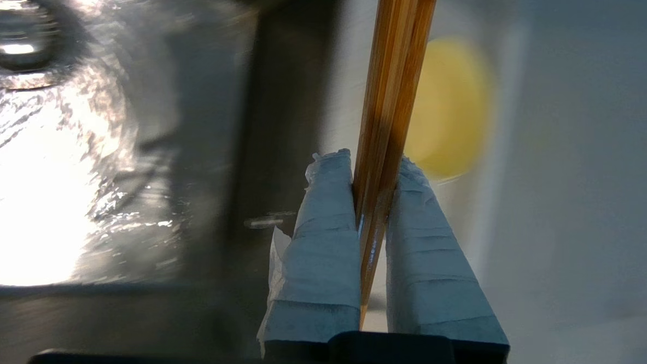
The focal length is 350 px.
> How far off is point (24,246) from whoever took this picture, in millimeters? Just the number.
389
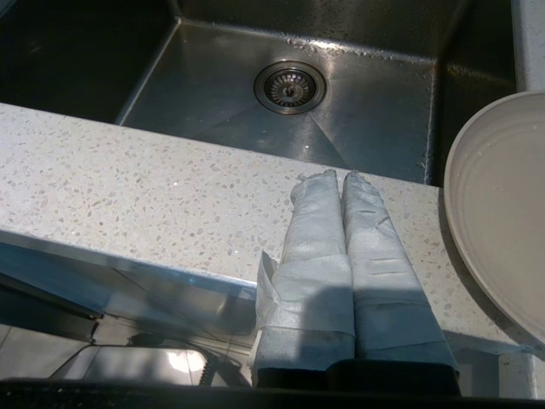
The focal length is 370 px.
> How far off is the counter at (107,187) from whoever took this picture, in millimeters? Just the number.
275
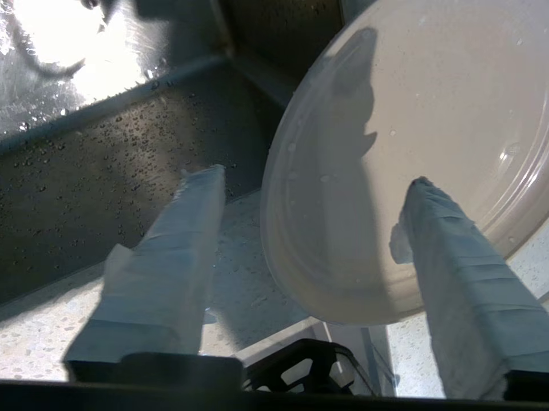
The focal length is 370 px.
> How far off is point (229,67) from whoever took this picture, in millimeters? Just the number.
339
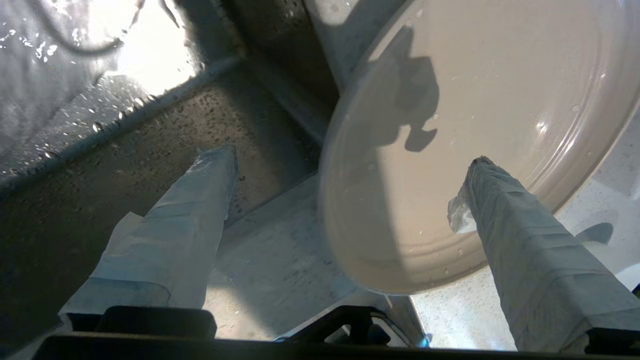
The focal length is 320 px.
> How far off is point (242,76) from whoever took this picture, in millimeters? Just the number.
335
